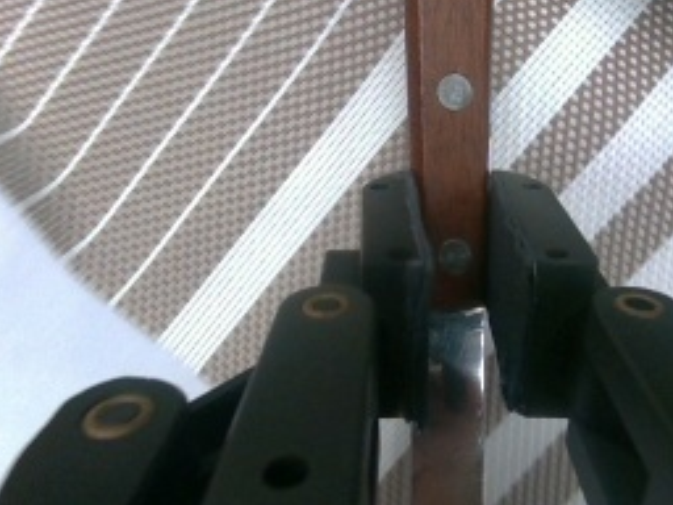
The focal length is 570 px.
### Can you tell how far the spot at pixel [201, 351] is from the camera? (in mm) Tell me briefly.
About 126 millimetres from the camera.

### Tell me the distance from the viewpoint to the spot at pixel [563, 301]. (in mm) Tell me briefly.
Roughly 77 millimetres.

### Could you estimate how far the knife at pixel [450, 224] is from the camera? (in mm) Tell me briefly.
Estimated at 98 millimetres.

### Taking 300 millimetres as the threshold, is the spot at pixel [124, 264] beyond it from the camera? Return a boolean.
False

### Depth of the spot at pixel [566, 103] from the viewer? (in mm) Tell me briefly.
110 millimetres.

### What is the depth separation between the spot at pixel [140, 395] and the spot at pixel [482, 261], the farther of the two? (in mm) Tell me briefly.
Estimated 30 millimetres.

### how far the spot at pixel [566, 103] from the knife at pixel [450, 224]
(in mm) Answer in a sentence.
It comes to 38 millimetres.

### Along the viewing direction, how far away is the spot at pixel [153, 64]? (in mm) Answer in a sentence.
That's 125 millimetres.

